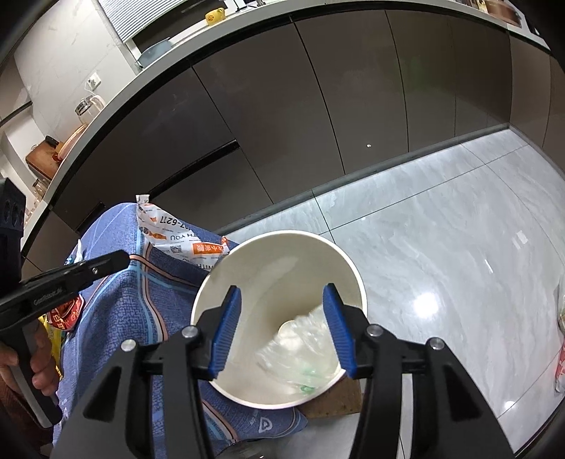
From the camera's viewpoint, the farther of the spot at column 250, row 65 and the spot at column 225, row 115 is the spot at column 225, row 115.
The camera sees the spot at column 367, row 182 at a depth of 90 cm.
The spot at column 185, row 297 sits 27 cm from the camera.
